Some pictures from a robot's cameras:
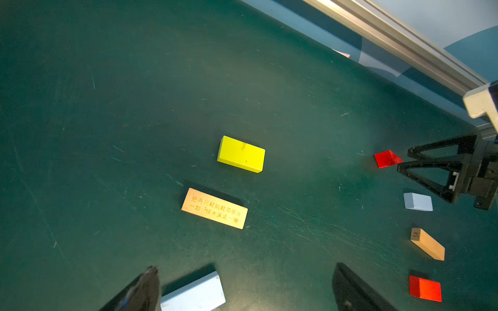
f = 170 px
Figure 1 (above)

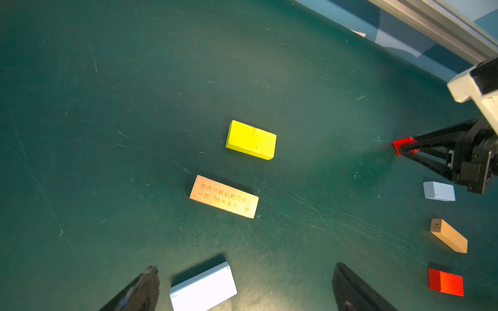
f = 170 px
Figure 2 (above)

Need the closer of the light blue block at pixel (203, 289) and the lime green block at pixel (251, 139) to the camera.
light blue block
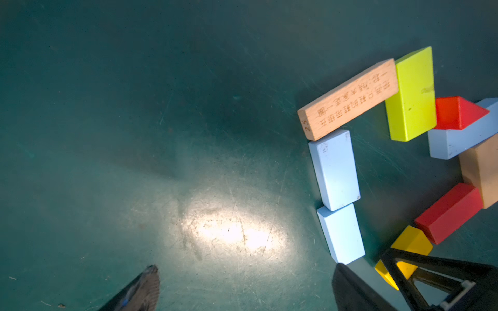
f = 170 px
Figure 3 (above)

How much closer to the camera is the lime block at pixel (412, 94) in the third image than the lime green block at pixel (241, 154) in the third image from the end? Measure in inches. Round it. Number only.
3
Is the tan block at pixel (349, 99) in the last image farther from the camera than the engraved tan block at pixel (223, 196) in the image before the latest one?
nope
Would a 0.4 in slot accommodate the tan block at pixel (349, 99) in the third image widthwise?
nope
